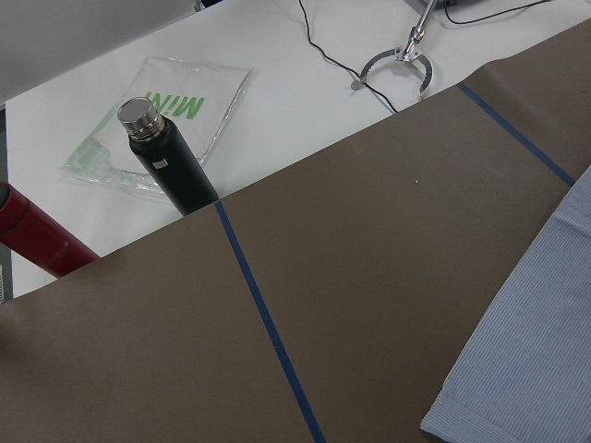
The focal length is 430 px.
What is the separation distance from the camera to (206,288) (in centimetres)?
54.6

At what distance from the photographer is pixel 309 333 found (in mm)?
487

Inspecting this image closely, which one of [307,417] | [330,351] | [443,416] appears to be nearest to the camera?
[443,416]

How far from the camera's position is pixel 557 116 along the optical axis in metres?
0.57

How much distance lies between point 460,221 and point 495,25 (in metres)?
0.55

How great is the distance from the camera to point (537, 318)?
44.3 cm

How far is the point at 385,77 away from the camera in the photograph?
32.82 inches

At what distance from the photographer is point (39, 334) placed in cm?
56.1

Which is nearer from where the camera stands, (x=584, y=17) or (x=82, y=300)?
(x=82, y=300)

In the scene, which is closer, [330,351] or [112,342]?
[330,351]

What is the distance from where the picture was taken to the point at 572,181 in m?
0.52

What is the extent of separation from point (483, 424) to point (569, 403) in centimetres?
8.1

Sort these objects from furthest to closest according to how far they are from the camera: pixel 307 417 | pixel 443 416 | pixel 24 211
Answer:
pixel 24 211 → pixel 307 417 → pixel 443 416

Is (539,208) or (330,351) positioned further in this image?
(539,208)

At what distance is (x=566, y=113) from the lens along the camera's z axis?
574mm

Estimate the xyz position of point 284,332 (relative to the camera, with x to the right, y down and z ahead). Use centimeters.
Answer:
(-1.3, 12.5, 49.4)

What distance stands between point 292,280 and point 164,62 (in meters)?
0.72

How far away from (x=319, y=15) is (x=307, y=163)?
539 mm

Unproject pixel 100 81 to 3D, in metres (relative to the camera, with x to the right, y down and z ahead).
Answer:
(-0.463, -0.337, 1.015)

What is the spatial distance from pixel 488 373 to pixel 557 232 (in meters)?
0.18

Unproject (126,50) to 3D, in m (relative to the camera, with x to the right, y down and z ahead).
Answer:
(-0.422, -0.432, 1.066)

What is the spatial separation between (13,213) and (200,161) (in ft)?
1.11

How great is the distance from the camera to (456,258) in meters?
0.50
